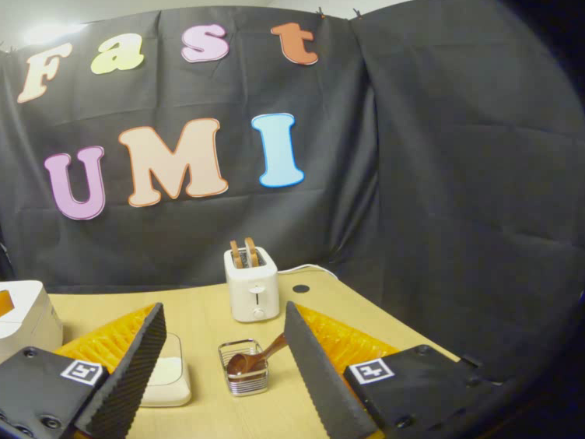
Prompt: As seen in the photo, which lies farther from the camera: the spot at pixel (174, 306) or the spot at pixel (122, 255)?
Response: spot at pixel (122, 255)

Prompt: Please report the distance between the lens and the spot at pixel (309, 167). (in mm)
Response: 977

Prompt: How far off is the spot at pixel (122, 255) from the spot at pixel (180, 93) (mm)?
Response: 756

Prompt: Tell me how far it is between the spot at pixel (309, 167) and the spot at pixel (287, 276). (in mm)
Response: 483

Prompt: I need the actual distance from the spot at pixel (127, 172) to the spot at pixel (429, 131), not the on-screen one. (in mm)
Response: 1208

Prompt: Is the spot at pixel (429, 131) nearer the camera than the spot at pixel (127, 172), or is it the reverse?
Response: spot at pixel (127, 172)

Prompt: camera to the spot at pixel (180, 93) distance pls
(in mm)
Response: 759

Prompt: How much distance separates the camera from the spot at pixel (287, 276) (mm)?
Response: 901

